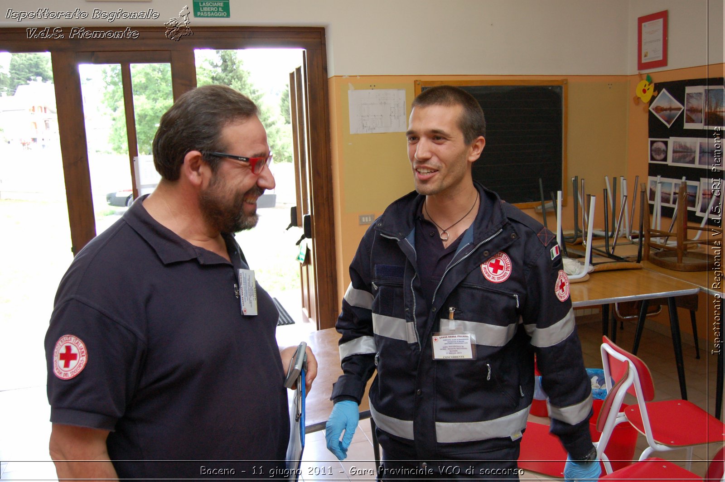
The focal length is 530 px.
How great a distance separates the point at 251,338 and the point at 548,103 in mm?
4124

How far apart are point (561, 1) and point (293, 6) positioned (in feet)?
7.73

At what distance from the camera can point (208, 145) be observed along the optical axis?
4.09 ft

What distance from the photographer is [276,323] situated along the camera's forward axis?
145 centimetres

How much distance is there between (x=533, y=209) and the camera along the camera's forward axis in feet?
15.6

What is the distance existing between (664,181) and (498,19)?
199 cm

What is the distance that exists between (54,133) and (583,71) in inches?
171

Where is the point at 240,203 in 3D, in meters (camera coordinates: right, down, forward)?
(-0.30, -0.09, 1.31)

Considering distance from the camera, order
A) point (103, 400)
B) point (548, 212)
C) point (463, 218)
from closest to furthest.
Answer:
1. point (103, 400)
2. point (463, 218)
3. point (548, 212)

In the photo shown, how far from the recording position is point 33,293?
409 centimetres

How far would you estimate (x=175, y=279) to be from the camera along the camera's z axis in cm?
118

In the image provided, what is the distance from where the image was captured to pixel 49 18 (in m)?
3.41

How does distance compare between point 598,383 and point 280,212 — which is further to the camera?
point 280,212

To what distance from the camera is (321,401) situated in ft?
6.89

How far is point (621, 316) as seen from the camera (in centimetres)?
374

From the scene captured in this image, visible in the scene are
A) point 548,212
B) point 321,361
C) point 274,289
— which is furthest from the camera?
point 274,289

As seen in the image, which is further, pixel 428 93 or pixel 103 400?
pixel 428 93

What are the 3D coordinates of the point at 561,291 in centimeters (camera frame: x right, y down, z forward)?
(56, 14, 149)

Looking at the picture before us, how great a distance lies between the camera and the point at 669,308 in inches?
128

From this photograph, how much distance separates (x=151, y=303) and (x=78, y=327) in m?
0.15

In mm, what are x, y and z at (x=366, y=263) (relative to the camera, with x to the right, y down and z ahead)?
(14, 72, 1710)

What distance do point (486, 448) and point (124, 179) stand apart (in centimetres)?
332

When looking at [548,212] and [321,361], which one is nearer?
[321,361]
